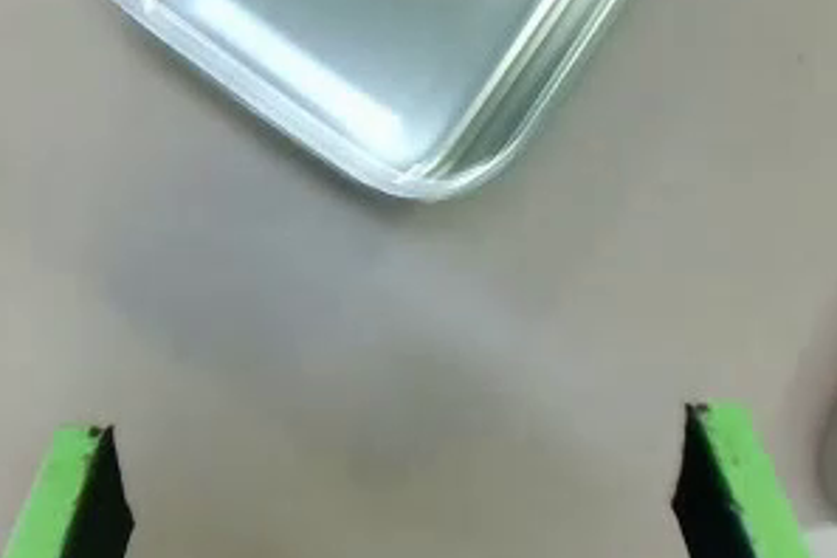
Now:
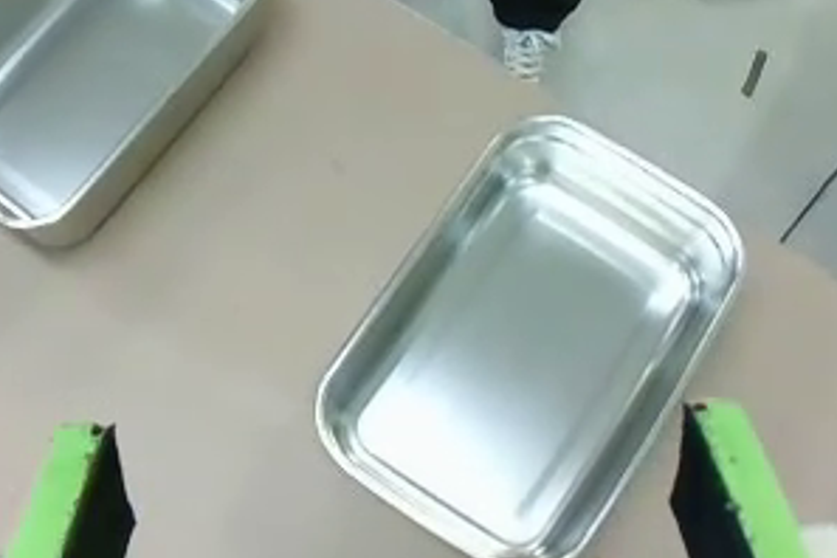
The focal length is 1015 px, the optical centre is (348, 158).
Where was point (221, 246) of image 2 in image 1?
[665, 183]
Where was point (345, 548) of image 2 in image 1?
out of view
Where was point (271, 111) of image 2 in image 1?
out of view
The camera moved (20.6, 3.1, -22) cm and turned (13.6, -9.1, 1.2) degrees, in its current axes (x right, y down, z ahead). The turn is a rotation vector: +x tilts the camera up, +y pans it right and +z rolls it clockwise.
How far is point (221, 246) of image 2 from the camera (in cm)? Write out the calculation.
In image 1: (665, 183)
Lens distortion: too large to triangulate
Depth by eye ≈ 49.2 cm
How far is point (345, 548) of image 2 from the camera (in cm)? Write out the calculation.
In image 1: out of view, so can't triangulate
Depth by eye ≈ 43.3 cm
